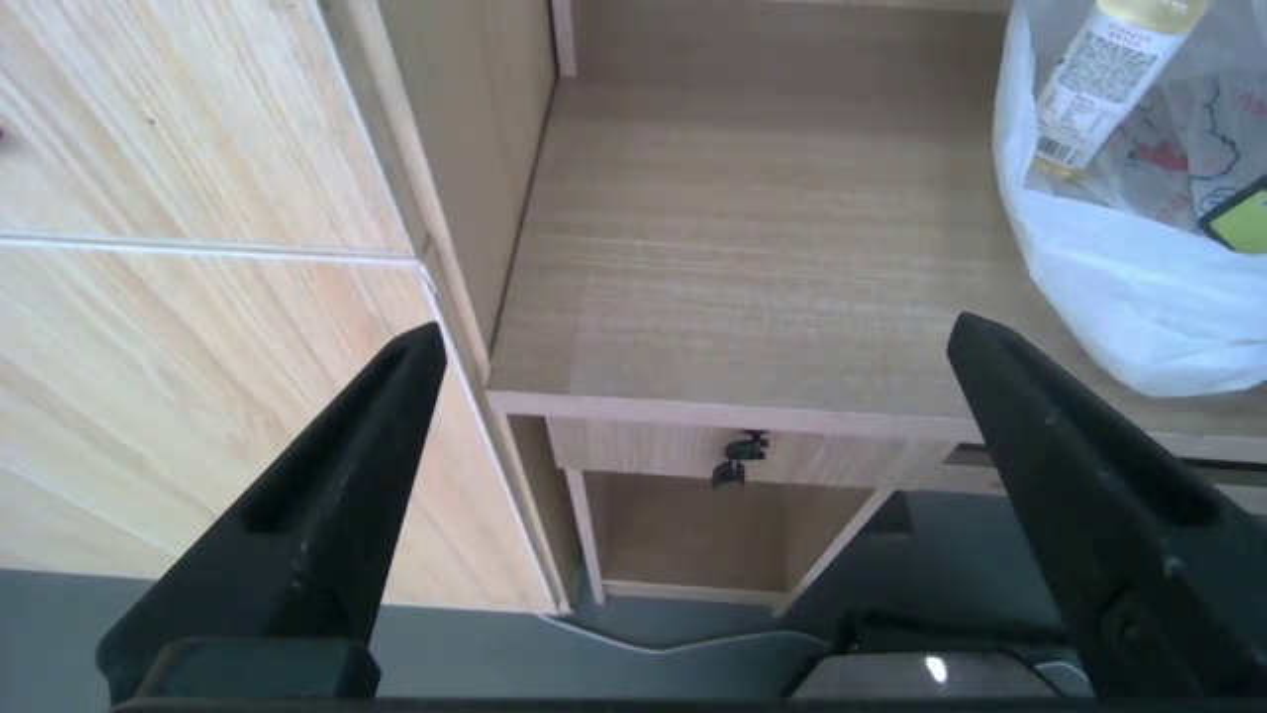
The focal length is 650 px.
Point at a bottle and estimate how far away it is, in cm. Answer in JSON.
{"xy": [1129, 40], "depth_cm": 41.9}
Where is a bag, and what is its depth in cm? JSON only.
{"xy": [1155, 294], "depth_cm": 37.0}
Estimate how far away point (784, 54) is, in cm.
60.4
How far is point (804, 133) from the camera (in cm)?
53.8
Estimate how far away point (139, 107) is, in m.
0.239
